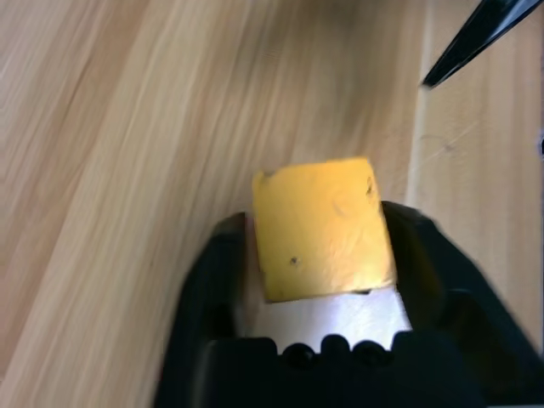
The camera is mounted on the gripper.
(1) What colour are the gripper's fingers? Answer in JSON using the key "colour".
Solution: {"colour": "black"}
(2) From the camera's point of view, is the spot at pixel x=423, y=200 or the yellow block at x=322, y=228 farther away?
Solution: The spot at pixel x=423, y=200.
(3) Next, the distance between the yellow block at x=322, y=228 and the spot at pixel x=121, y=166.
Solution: 18.2 cm.
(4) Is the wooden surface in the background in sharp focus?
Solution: No, the wooden surface looks soft and somewhat blurry.
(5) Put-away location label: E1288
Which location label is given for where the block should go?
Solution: The block should go to location E1288.
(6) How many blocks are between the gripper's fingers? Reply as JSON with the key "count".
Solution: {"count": 1}
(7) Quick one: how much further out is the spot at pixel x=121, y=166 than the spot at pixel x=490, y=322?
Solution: 16.3 cm.
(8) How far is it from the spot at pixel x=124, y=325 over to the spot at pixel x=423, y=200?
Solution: 21.2 cm.
